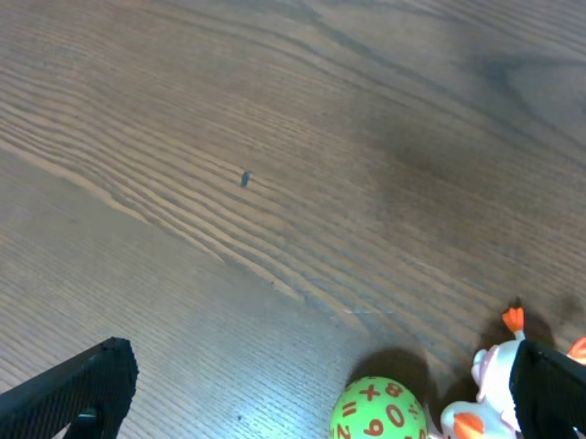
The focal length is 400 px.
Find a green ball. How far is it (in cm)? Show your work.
Location: (377, 413)
Edge pixels: (334, 408), (421, 408)
Apparent size = 421 - 334 = 87 px
Real size ≈ 5.8 cm
Distance from the camera = focal length * real size / apparent size = 400 * 5.8 / 87 = 26.7 cm
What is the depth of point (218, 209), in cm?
35.4
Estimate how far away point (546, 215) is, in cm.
31.7
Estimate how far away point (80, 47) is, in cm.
41.1
